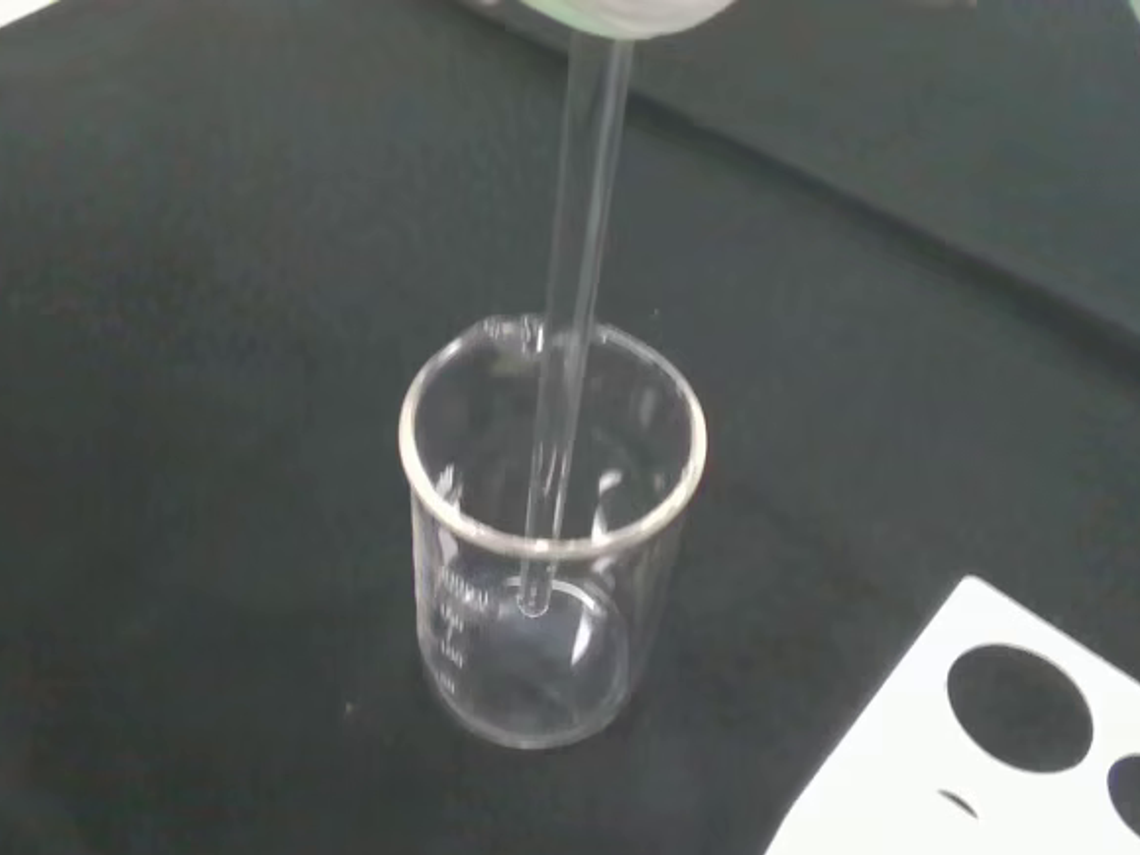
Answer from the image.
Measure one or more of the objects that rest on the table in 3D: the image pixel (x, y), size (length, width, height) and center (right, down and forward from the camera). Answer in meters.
1. clear glass beaker: [529, 643], [0.066, 0.065, 0.100], [-0.008, 0.033, 0.304] m

